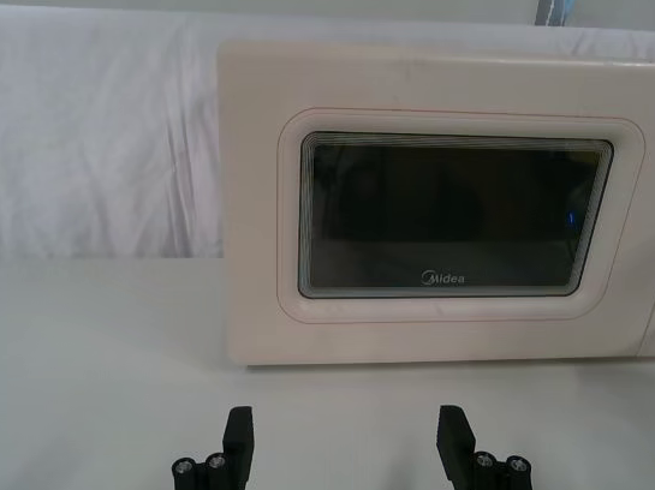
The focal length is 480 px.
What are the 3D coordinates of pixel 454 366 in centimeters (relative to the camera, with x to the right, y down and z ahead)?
(10.9, 10.5, 40.8)

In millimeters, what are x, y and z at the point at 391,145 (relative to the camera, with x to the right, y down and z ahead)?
(43, -67, 325)

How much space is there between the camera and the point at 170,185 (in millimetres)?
658

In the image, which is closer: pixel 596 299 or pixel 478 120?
pixel 478 120

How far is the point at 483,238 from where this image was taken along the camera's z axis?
0.363m

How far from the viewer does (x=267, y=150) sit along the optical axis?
31.2 centimetres

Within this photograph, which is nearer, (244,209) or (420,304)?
(244,209)

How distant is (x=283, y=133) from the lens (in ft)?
1.015

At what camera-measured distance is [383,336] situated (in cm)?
37.8

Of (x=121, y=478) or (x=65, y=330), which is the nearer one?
(x=121, y=478)

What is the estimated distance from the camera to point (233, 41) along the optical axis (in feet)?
0.956

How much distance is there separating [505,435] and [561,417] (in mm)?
53

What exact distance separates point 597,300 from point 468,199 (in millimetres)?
148

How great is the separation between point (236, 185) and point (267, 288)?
8.1 cm

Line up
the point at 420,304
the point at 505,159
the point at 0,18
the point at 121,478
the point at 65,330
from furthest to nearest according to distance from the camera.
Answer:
1. the point at 0,18
2. the point at 65,330
3. the point at 420,304
4. the point at 505,159
5. the point at 121,478

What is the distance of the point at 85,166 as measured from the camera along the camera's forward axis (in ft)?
2.083

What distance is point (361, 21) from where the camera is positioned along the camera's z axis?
0.630 m

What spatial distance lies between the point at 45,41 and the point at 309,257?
48.1cm

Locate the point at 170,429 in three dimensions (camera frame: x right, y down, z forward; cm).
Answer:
(-11.5, 13.4, 33.9)

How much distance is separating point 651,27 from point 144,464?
1.091m

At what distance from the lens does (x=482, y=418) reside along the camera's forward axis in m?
0.353

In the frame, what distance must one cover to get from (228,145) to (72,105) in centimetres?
41.7

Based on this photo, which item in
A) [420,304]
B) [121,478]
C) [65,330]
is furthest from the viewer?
[65,330]
